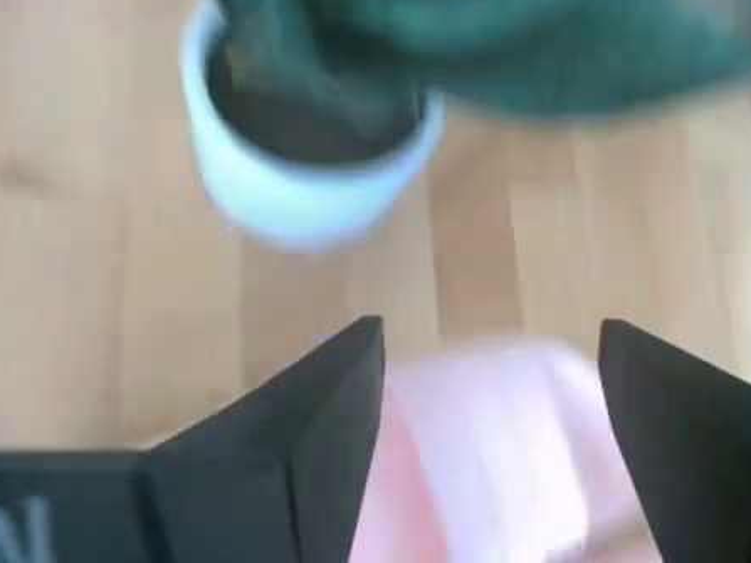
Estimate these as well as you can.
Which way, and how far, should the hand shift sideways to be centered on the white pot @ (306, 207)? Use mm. 69 mm to the left.
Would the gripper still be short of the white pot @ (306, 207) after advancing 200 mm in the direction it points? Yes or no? No.
